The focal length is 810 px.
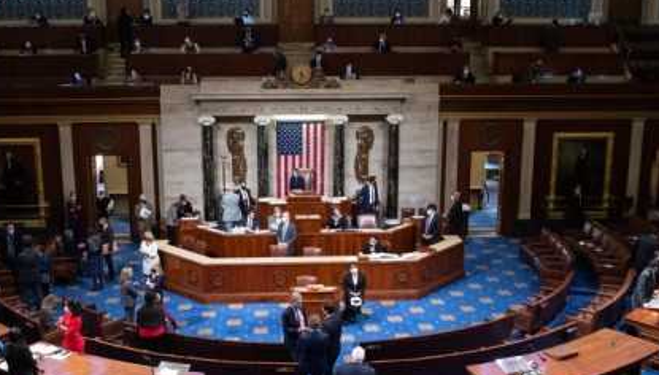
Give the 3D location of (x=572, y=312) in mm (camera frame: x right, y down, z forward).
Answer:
(3830, 1969, 12785)

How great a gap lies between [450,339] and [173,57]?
1116 centimetres

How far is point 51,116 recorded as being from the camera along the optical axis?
17.4 meters

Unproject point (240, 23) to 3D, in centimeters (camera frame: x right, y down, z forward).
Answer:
(-221, -407, 1998)

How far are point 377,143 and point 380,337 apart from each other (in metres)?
6.88

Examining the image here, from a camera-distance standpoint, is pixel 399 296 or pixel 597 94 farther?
pixel 597 94

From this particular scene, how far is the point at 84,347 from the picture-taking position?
923 cm

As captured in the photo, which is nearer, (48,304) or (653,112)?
(48,304)

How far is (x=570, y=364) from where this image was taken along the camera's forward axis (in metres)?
8.75

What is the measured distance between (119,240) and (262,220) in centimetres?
350

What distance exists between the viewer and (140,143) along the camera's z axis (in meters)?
17.6

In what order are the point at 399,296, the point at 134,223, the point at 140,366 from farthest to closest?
the point at 134,223, the point at 399,296, the point at 140,366

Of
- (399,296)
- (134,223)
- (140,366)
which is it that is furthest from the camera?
(134,223)

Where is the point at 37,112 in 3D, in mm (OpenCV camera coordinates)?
(-6316, -1629, 17302)

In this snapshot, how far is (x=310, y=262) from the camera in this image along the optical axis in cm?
1348

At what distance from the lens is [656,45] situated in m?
20.7

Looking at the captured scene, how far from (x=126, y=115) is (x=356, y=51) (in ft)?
18.5

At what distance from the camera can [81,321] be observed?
9968mm

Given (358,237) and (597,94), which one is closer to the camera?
(358,237)

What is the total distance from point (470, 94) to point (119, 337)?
32.7ft

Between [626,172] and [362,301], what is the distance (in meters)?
8.80

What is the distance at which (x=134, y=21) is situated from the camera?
20.2 metres

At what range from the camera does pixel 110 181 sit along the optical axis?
69.2ft
